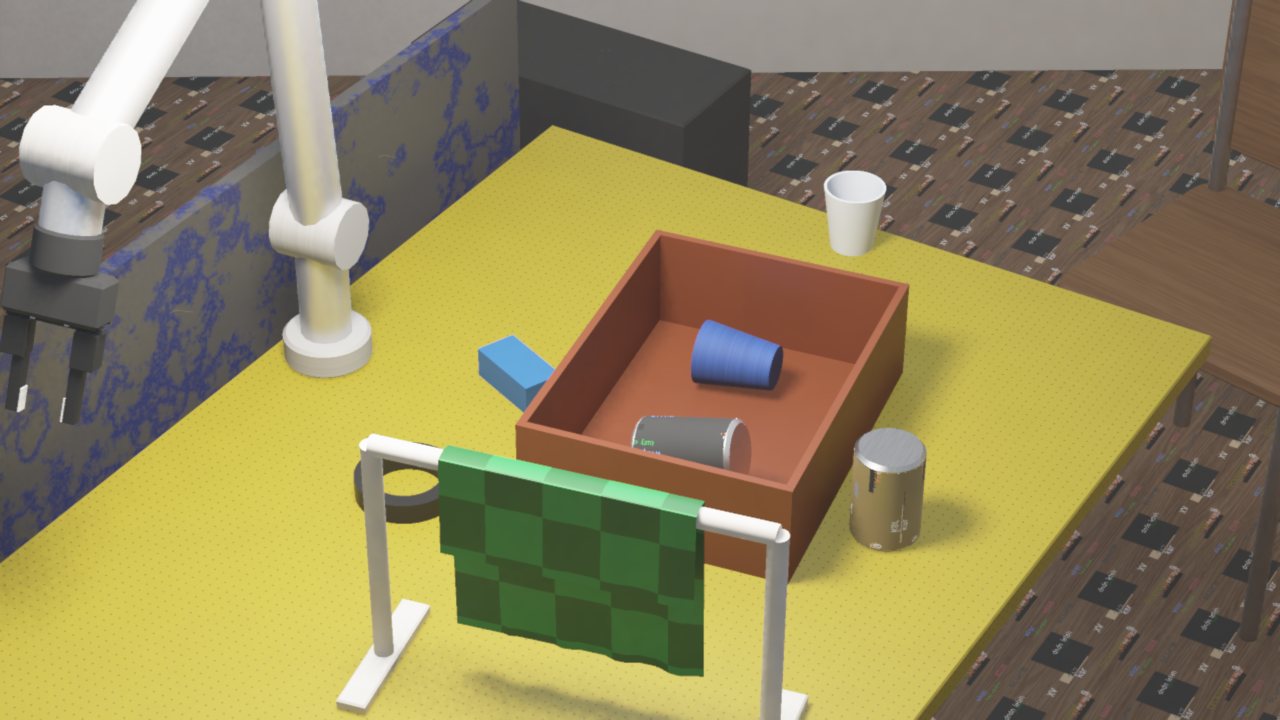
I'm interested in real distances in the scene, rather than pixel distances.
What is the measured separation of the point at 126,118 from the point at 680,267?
78.3 cm

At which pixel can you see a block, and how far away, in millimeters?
[513, 370], 3012 millimeters

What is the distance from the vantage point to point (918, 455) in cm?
276.8

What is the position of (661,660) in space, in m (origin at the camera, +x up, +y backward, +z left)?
(-0.284, -2.575, -0.020)

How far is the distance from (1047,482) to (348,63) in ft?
9.306

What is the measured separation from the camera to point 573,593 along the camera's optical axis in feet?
8.401

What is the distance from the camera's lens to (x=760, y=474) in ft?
9.567

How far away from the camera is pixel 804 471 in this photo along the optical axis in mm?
2732

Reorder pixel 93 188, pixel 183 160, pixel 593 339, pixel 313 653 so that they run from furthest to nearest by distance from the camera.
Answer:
pixel 183 160 > pixel 593 339 > pixel 313 653 > pixel 93 188

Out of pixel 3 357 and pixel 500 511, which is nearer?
pixel 500 511

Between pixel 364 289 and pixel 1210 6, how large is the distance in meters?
2.732

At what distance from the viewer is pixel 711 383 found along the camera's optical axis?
302.4 cm

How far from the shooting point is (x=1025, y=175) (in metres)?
5.173

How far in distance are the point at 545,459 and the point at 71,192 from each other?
1.900ft

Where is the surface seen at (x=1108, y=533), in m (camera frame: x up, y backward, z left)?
(-0.273, -4.293, -0.739)

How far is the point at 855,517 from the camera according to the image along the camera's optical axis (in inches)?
110.67

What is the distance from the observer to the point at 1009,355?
310.4cm
